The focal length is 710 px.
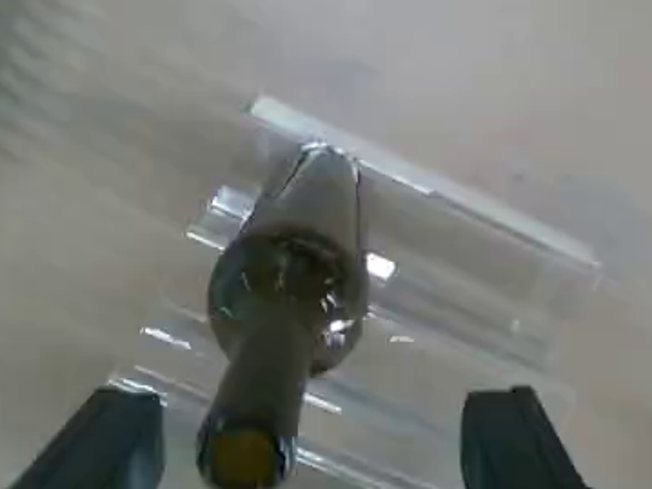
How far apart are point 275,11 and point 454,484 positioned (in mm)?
406

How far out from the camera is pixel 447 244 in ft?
1.785

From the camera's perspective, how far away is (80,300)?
561 mm

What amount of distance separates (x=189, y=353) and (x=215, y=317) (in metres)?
0.279

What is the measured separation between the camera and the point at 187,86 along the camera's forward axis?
51.7 centimetres

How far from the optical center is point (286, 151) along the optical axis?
52.9 cm

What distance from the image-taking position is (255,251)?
298 millimetres

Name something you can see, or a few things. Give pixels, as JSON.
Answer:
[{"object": "glass", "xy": [291, 284]}]

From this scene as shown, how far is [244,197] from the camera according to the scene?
0.537 metres

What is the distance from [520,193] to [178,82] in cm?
27.1

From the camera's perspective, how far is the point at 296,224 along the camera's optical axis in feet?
1.008

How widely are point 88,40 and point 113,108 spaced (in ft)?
0.169

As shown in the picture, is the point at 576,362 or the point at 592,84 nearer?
the point at 592,84

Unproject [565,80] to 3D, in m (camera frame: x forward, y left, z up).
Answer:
(0.511, -0.180, 0.123)

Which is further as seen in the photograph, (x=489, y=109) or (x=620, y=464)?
(x=620, y=464)

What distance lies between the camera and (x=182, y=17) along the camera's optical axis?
1.657 ft

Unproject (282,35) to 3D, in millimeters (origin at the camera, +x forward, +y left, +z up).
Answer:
(507, 32, 154)
